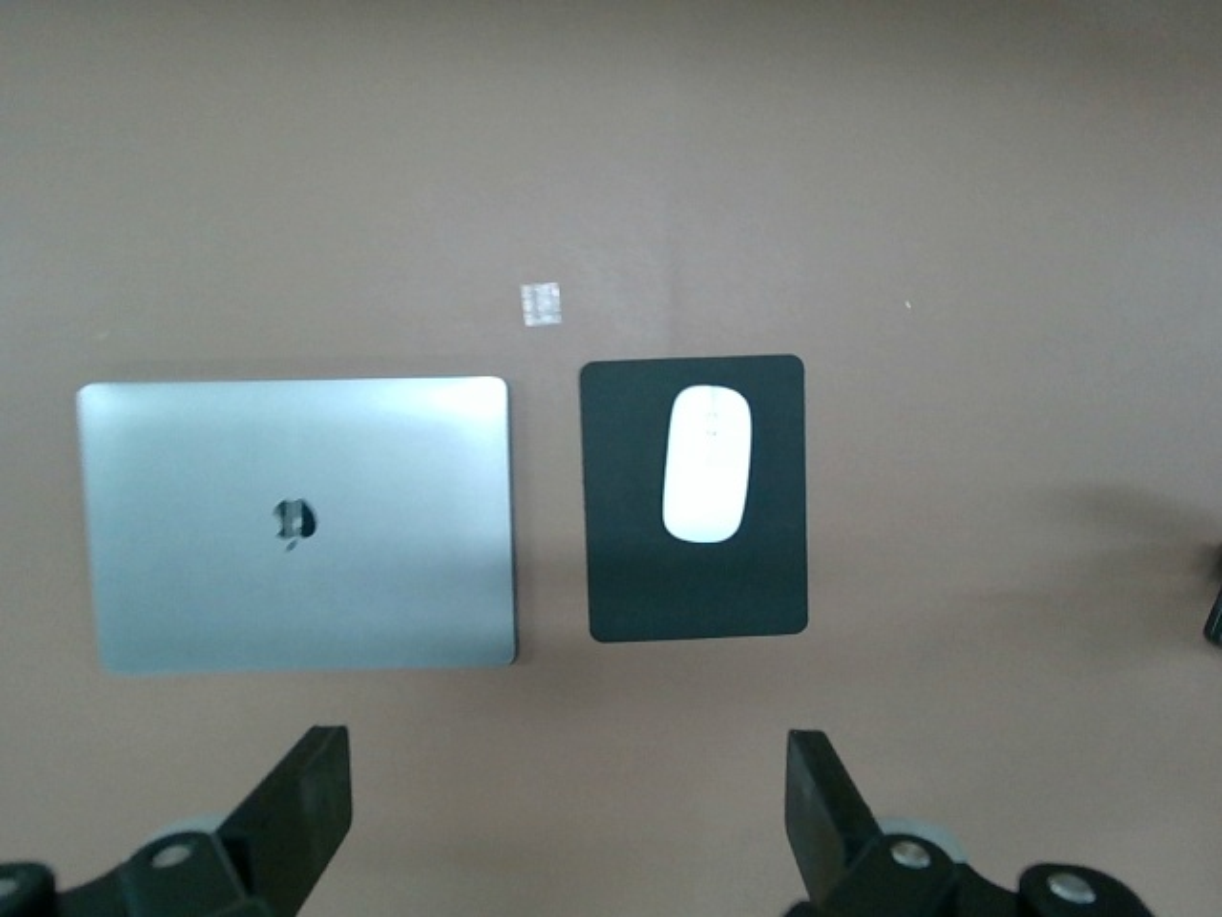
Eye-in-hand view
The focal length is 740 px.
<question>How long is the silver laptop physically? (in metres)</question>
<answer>It's 0.304 m long.</answer>
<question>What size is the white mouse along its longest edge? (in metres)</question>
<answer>0.114 m, roughly.</answer>
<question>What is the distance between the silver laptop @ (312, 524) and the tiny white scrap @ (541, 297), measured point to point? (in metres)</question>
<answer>I get 0.231 m.</answer>
